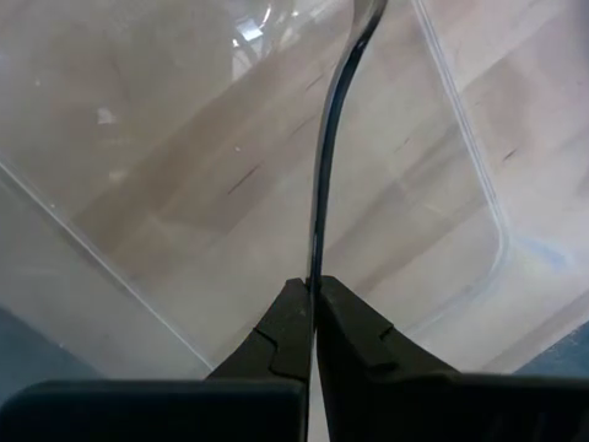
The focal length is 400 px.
### Find the depth of point (x=362, y=190). Roughly is fine. Write numbers in words.
One hundred thirty-three millimetres

### Is point (x=198, y=111) more distant from the camera than 50 millimetres? Return a boolean.
True

### I'd like the distance from the camera to point (x=573, y=354). Roughly is fine. Write numbers in words.
Two hundred one millimetres

### how far away is point (x=162, y=325) from the camera in this shot
Roughly is fine. Write numbers in words.
One hundred thirty-three millimetres

### Depth reading at point (x=571, y=321)? Roughly is fine. Write numbers in words.
One hundred ninety-one millimetres

### camera to point (x=177, y=23) distance pls
Roughly is fine. Write numbers in words.
Ninety-nine millimetres

### distance camera point (x=435, y=66)
Roughly is fine. Write numbers in words.
One hundred twenty-two millimetres

